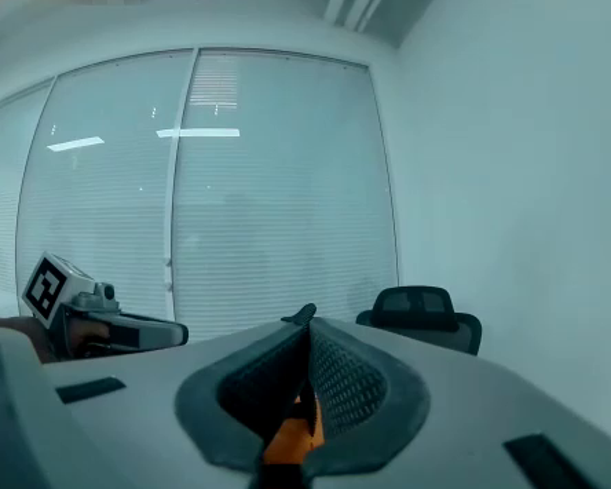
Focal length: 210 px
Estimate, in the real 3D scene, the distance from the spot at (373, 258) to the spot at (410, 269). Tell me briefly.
About 22.4 cm.
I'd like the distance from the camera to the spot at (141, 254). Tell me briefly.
Somewhere near 80.1 cm.
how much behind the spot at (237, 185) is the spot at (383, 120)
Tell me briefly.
About 15.9 cm further away.
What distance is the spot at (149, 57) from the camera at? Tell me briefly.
It's about 77.9 cm away.
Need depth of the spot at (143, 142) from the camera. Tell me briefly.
That's 79.8 cm.
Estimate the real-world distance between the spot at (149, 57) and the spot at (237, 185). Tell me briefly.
They're about 106.2 cm apart.
